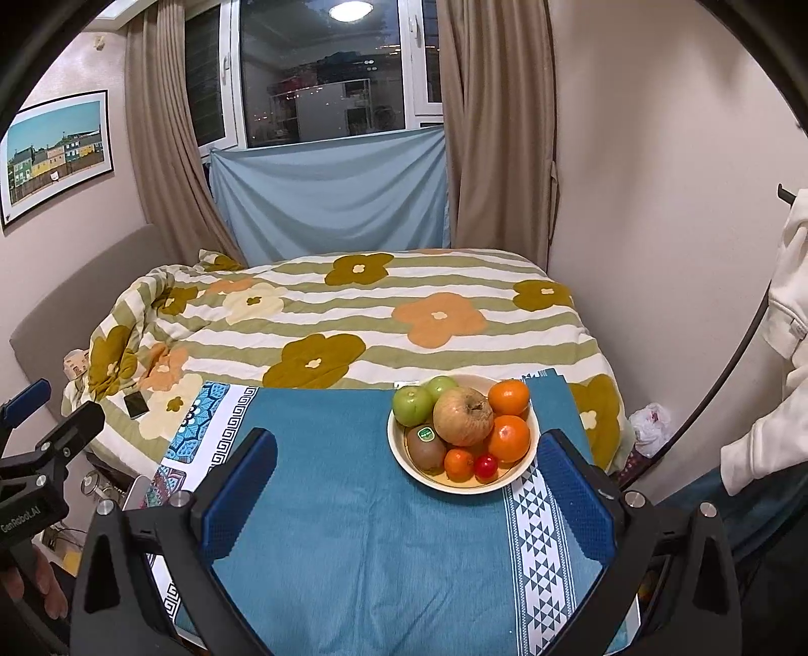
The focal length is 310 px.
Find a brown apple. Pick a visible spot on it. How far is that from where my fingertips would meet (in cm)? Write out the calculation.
Where the fingertips would meet: at (406, 431), depth: about 12.9 cm
Brown apple: at (462, 417), depth: about 33.3 cm
Ahead = object depth - fingertip depth = 33.3 - 12.9 = 20.4 cm
Right of the fingertips: about 6.3 cm
Down from the fingertips: about 4.2 cm
Straight-line distance = sqrt(ahead^2 + right^2 + down^2) = sqrt(20.4^2 + 6.3^2 + 4.2^2) = 21.8 cm
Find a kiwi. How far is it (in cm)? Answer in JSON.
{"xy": [423, 447], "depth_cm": 36.0}
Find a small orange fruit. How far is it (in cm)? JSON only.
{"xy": [458, 464], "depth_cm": 34.2}
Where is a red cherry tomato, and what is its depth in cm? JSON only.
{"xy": [486, 464], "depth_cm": 34.0}
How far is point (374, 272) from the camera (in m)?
1.206
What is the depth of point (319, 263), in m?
1.312
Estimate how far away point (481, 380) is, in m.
0.458
